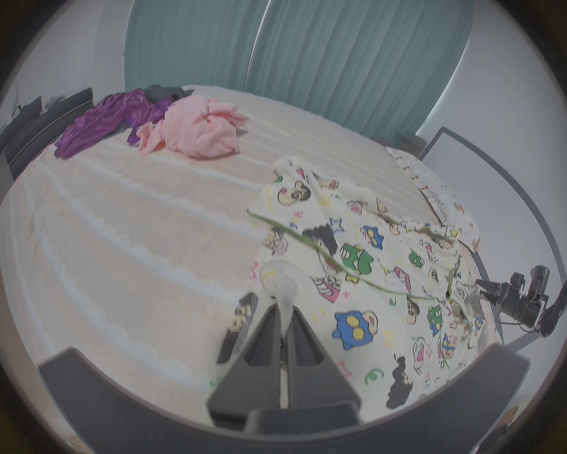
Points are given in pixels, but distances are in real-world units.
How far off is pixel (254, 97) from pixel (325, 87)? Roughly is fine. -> about 670 millimeters
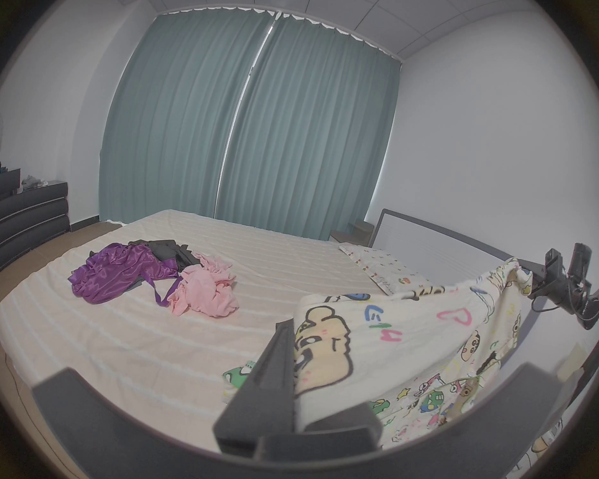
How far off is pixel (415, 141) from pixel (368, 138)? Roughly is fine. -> about 523 millimeters
